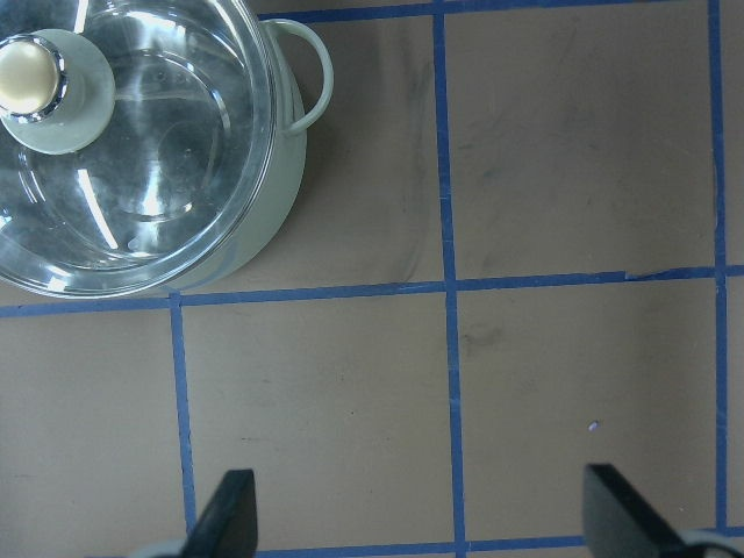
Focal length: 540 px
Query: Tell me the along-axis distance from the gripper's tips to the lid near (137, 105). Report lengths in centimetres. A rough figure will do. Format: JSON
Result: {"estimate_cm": 23}
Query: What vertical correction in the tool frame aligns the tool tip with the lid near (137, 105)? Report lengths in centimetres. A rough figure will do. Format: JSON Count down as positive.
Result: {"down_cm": -16}
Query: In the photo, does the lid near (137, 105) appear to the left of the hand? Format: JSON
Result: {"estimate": true}
